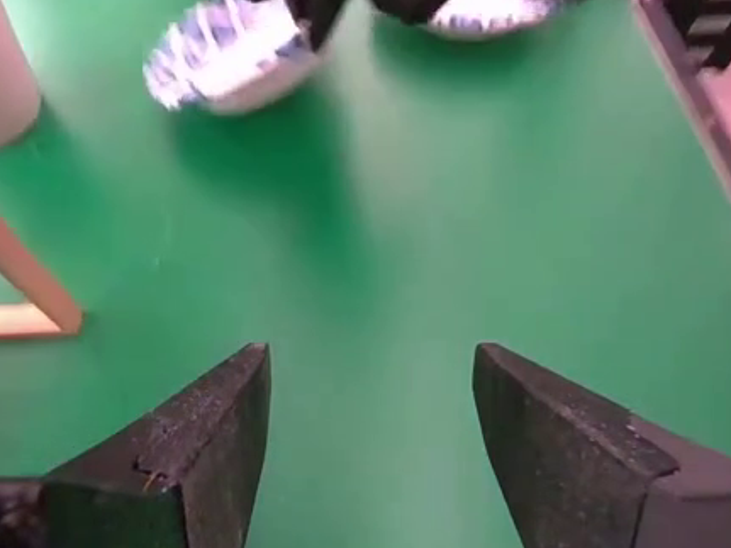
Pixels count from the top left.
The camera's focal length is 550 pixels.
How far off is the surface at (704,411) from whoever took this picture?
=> about 338 millimetres
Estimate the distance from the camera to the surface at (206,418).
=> about 71 millimetres
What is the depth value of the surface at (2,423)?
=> about 320 millimetres
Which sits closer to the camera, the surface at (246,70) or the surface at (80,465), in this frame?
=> the surface at (80,465)
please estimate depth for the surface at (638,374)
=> about 348 millimetres
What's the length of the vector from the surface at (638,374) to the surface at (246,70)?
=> about 319 millimetres
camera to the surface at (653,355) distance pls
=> about 355 millimetres
